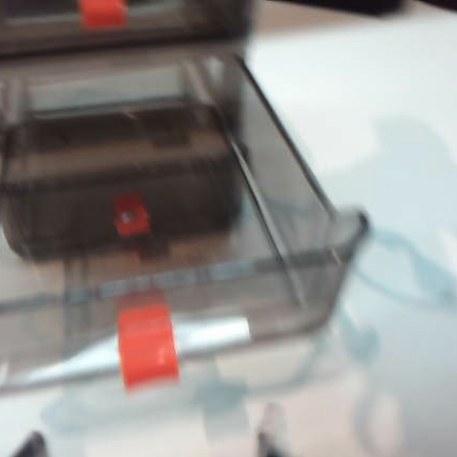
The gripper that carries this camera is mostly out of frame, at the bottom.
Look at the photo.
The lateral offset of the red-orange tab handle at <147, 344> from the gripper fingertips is 0.005 m left.
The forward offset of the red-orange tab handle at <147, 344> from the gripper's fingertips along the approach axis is 0.035 m.
